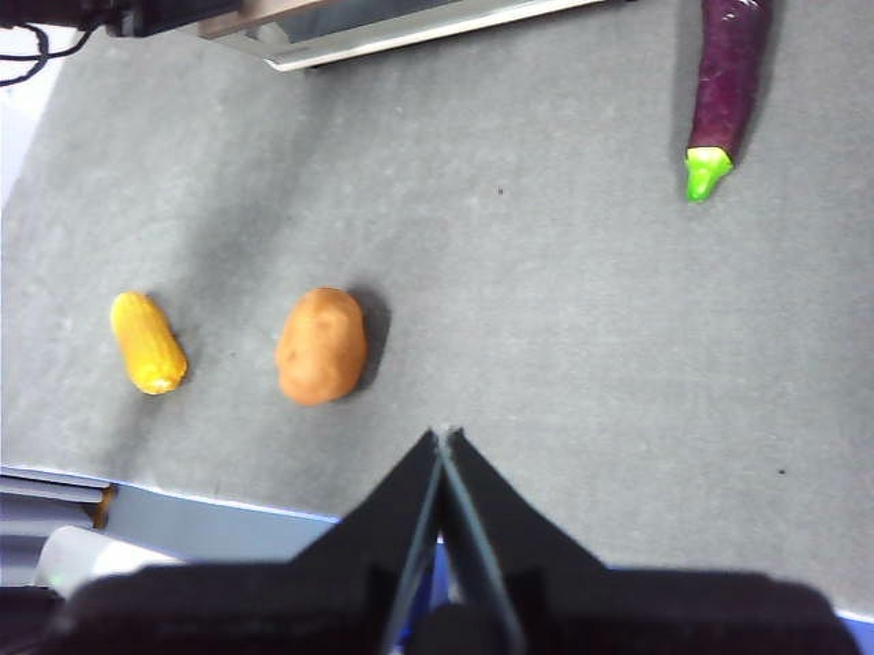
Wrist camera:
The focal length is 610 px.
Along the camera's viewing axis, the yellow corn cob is 22 in out.
